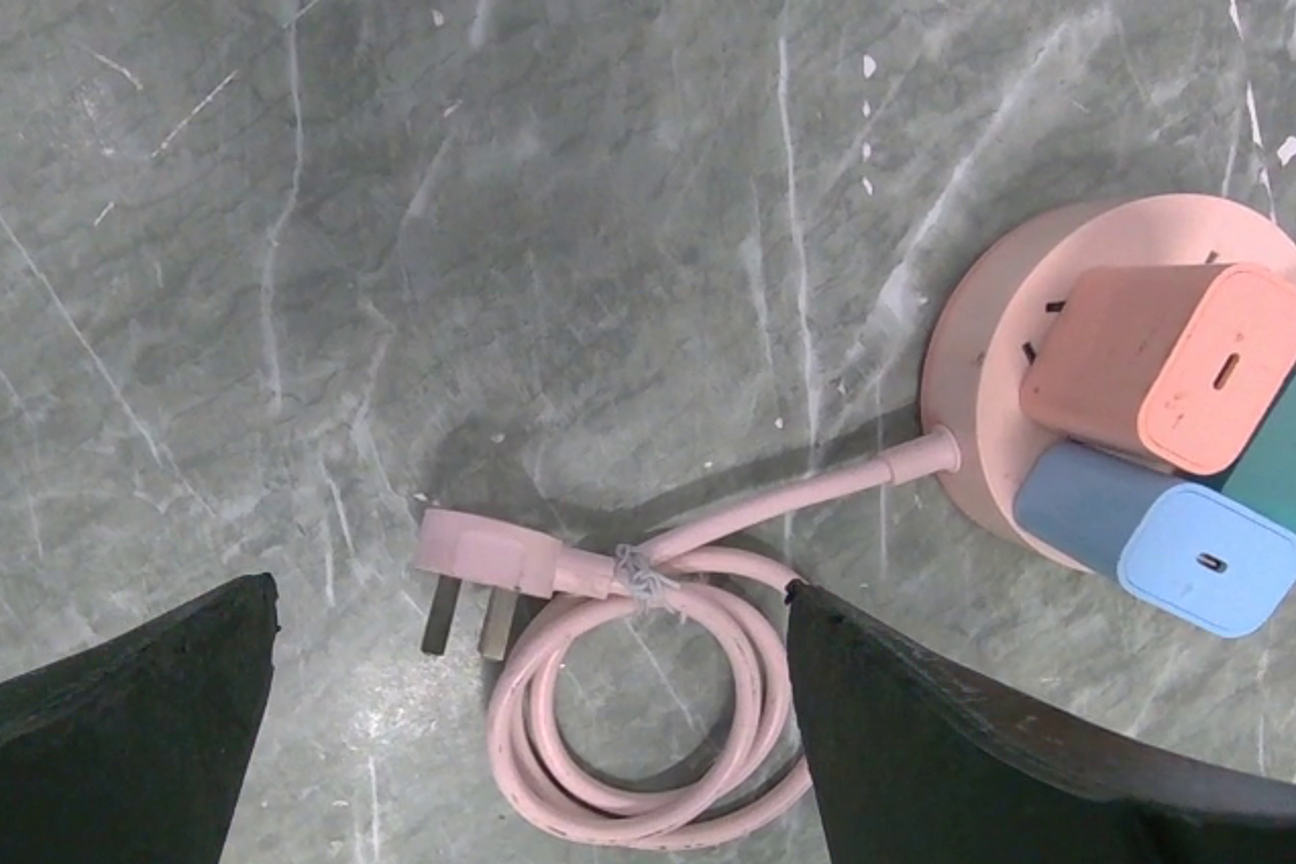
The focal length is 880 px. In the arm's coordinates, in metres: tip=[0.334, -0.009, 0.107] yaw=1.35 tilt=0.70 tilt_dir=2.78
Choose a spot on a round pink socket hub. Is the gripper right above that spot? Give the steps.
Round pink socket hub: at (1174, 229)
Where the gripper would land: (509, 515)
Error right in the image: about 0.165 m
Error up in the image: about 0.071 m
Image right, in the arm's axes = (cos(yaw), sin(yaw)) = (cos(1.35), sin(1.35)) = (0.219, 0.976)
Image up, in the arm's axes = (-sin(yaw), cos(yaw)) = (-0.976, 0.219)
Move = error right * image right + error up * image up = 0.165 * (0.219, 0.976) + 0.071 * (-0.976, 0.219) = (-0.033, 0.177) m
Goal = tip + move = (0.334, -0.009) + (-0.033, 0.177) = (0.301, 0.168) m
Distance to move = sqrt((-0.033)^2 + 0.177^2) = 0.180 m
Lined up (within 0.02 m)? 0.180 >= 0.02, so no
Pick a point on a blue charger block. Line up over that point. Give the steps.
Blue charger block: at (1134, 520)
Where the gripper would land: (509, 515)
Error right in the image: about 0.134 m
Error up in the image: about 0.005 m
Image right, in the arm's axes = (cos(yaw), sin(yaw)) = (cos(1.35), sin(1.35)) = (0.219, 0.976)
Image up, in the arm's axes = (-sin(yaw), cos(yaw)) = (-0.976, 0.219)
Move = error right * image right + error up * image up = 0.134 * (0.219, 0.976) + 0.005 * (-0.976, 0.219) = (0.024, 0.132) m
Goal = tip + move = (0.334, -0.009) + (0.024, 0.132) = (0.358, 0.123) m
Distance to move = sqrt(0.024^2 + 0.132^2) = 0.134 m
Already lined up (within 0.02 m)? 0.134 >= 0.02, so no
